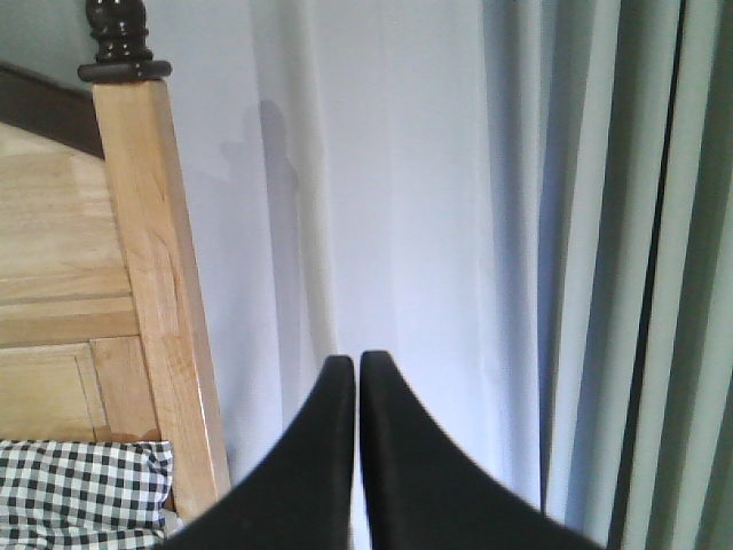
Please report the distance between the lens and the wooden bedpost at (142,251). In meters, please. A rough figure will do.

Depth: 0.65 meters.

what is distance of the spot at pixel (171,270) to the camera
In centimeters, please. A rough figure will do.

About 66 centimeters.

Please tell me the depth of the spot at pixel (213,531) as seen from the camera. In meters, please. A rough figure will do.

Looks like 0.06 meters.

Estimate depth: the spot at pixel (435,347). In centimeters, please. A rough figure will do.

Depth: 81 centimeters.

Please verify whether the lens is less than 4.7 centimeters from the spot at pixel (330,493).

No.

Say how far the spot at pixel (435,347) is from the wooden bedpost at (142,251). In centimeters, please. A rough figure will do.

It comes to 41 centimeters.

